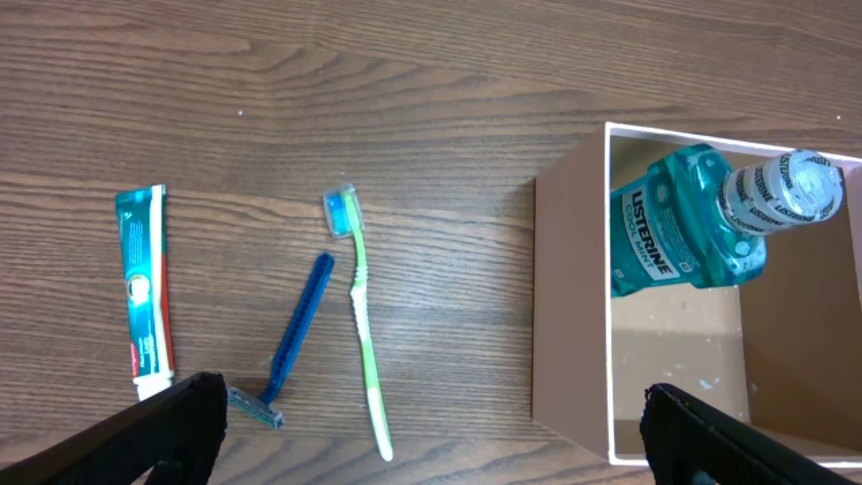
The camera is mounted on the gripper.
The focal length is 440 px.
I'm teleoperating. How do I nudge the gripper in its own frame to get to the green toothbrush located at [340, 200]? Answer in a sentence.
Move 65 mm to the left, 36 mm down and 219 mm forward.
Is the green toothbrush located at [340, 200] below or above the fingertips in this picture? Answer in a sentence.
The green toothbrush located at [340, 200] appears above the fingertips in the picture.
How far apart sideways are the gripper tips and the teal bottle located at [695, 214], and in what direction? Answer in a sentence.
The side offset from the fingertips to the teal bottle located at [695, 214] works out to 130 mm to the right.
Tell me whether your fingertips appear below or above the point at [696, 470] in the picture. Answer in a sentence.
The fingertips appear above the point at [696, 470] in the picture.
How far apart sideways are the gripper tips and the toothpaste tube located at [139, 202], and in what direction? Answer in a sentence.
The side offset from the fingertips to the toothpaste tube located at [139, 202] works out to 193 mm to the left.
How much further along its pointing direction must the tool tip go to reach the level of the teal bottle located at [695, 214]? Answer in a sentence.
For the fingertips to be even with the teal bottle located at [695, 214], the arm must advance 128 mm.
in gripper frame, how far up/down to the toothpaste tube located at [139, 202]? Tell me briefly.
The gripper should go 29 mm down.
